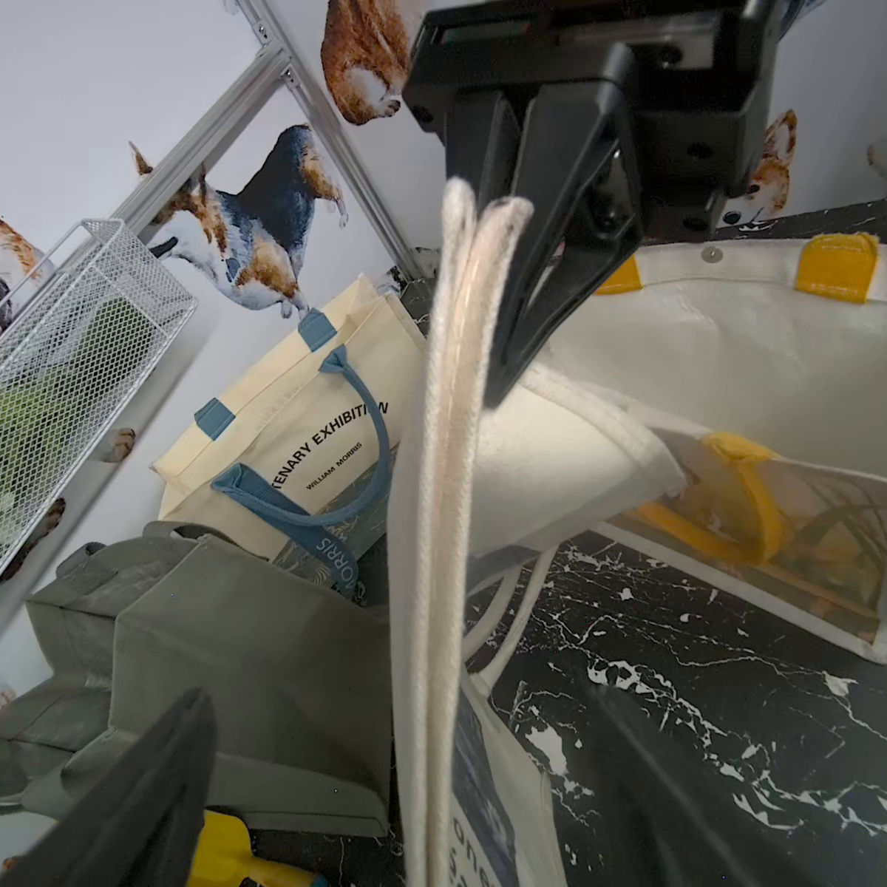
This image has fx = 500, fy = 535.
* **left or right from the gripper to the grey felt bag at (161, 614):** left
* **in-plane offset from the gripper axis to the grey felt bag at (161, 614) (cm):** 18.2 to the left and 19.4 down
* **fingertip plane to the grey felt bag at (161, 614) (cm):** 21.3
